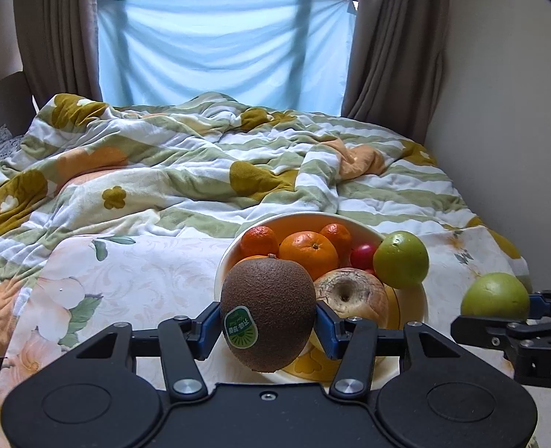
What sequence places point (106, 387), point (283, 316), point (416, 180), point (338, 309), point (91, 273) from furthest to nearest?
point (416, 180) > point (91, 273) > point (338, 309) > point (283, 316) > point (106, 387)

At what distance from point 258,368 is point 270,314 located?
3.3cm

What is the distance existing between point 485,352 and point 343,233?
220 millimetres

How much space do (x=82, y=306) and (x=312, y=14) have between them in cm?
142.0

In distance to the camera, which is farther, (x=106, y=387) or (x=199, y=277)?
(x=199, y=277)

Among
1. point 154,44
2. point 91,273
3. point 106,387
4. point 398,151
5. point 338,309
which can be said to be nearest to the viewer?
point 106,387

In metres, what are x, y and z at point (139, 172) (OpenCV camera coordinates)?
(-0.341, -0.137, 0.624)

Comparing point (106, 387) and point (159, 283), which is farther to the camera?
point (159, 283)

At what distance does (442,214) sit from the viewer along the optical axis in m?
0.695

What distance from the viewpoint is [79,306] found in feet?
0.709

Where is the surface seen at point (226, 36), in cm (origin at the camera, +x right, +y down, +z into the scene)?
(-22.7, -91.6, 108.8)

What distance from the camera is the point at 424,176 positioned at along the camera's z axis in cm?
81.6

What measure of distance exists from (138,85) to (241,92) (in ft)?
1.820

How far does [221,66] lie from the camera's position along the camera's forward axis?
1185 mm

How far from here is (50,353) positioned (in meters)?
0.171

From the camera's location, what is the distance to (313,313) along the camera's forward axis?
127mm

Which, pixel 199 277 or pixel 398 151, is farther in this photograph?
pixel 398 151

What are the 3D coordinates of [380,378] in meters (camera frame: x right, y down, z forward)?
(0.078, 0.111, 0.165)

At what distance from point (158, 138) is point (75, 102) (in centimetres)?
41.7

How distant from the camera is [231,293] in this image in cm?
12.5

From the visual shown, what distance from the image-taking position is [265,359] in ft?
0.385

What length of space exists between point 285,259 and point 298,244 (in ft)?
0.056

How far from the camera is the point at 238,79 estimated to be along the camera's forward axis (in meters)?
1.239
